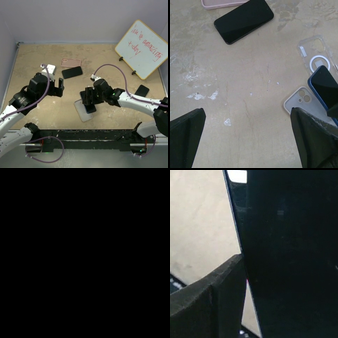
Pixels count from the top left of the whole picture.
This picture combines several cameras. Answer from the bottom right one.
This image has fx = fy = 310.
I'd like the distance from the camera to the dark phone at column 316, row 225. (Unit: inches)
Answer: I'd estimate 5.1 in.
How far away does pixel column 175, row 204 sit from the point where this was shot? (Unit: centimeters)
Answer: It's roughly 31.0 cm from the lens.
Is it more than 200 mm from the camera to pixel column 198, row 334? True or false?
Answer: false
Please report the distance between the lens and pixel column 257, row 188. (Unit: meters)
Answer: Roughly 0.129 m from the viewpoint.
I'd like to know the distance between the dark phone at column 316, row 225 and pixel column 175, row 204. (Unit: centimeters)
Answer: It's about 20.9 cm.
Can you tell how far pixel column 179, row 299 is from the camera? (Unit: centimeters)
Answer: It's 10.0 cm away.
